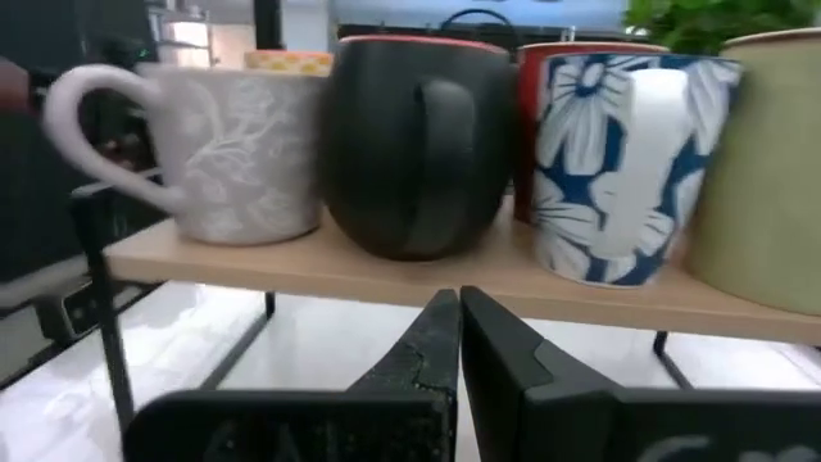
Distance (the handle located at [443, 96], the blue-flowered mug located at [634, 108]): 7 centimetres.
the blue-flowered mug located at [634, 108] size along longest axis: 10 centimetres.
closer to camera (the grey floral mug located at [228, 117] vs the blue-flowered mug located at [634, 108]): The blue-flowered mug.
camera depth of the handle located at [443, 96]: 15 centimetres.
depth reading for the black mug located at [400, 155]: 17 centimetres.
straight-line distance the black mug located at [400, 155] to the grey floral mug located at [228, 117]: 8 centimetres.
